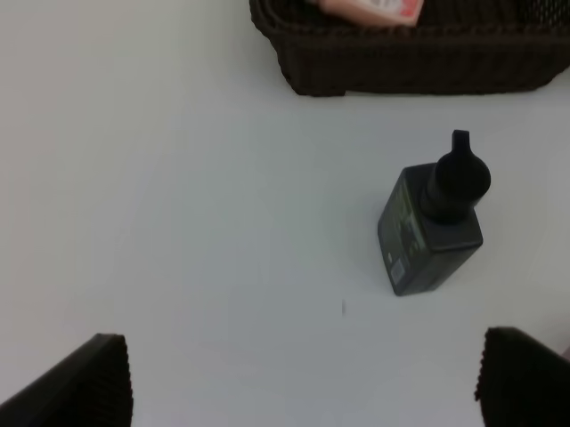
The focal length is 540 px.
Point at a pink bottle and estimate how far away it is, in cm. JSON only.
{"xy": [361, 17], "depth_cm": 46.2}
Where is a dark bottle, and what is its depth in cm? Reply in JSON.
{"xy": [428, 226], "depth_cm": 33.0}
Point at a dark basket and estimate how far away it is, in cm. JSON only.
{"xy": [468, 46], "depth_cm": 39.9}
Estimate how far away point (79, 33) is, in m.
0.55
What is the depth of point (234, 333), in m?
0.40
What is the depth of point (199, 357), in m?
0.39
